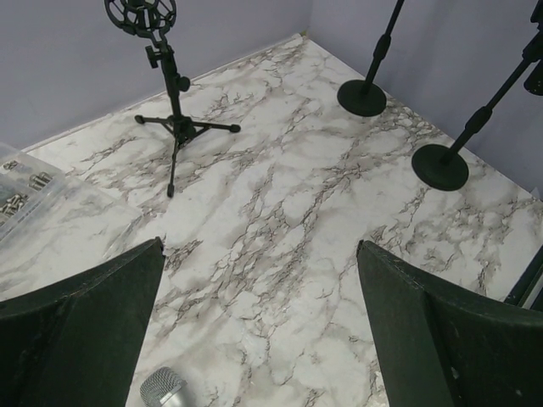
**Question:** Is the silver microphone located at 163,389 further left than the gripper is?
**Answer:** Yes.

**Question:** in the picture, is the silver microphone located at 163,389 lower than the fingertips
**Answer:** Yes.

